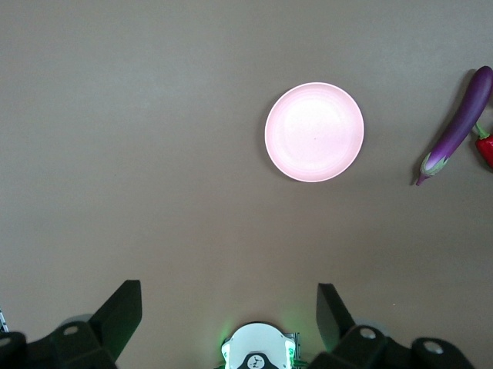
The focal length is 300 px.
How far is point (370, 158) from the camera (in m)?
0.64
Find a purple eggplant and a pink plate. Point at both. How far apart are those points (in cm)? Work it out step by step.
Purple eggplant: pixel (473, 104), depth ≈ 56.7 cm
Pink plate: pixel (313, 127), depth ≈ 61.4 cm
Gap across the image ≈ 29.9 cm
Depth gap = 61.4 − 56.7 = 4.7 cm
Straight-line distance = √(gap across the image² + depth gap²) = √(29.9² + 4.7²) = 30.3 cm
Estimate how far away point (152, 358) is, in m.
0.79
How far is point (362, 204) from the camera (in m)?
0.66
